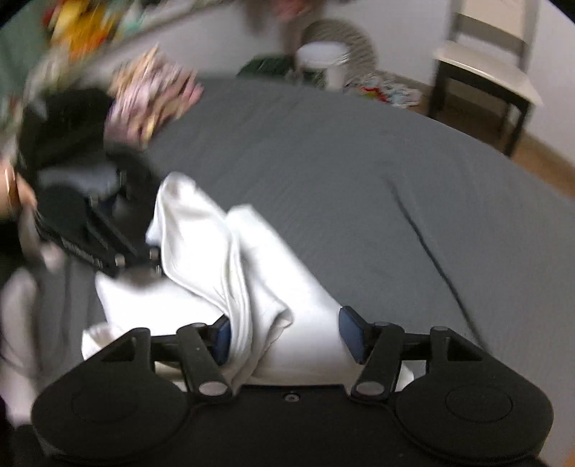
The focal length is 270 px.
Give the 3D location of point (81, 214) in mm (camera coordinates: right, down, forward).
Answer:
(-162, -27, 155)

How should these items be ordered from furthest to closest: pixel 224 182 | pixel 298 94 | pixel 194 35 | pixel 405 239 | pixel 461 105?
pixel 461 105
pixel 194 35
pixel 298 94
pixel 224 182
pixel 405 239

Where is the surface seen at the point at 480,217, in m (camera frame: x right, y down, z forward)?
(0.205, -0.036, 0.240)

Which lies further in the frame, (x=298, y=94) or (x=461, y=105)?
(x=461, y=105)

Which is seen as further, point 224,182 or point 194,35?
point 194,35

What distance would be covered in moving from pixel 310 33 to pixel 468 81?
1024mm

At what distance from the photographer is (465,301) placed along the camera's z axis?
200mm

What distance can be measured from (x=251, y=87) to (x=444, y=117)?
1.107 meters

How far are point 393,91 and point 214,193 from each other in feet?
3.949

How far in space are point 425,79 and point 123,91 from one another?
1.423m

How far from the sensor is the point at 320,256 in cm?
24.3

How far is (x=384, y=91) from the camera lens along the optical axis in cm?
107.9

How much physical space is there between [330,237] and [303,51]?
48.95 inches

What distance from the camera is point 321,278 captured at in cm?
23.2

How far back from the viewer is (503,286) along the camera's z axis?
0.657 ft

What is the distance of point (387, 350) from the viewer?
0.077 meters

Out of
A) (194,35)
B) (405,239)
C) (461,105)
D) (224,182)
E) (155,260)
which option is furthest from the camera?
(461,105)

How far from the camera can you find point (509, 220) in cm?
23.3

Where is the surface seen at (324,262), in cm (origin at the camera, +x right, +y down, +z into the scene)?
(2.7, 1.2, 24.0)

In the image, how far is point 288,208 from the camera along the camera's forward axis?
27.6 centimetres

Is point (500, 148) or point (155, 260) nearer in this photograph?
point (155, 260)

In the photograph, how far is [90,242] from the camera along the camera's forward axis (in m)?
0.152

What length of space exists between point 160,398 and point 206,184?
300 mm
